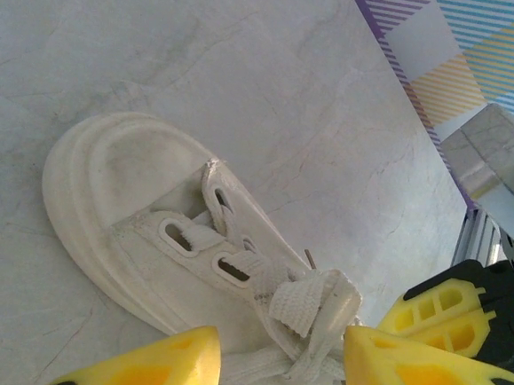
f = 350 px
What distance lies between the shoe and the tips of the gripper?
[A] 246 millimeters [B] 158 millimeters [C] 102 millimeters
C
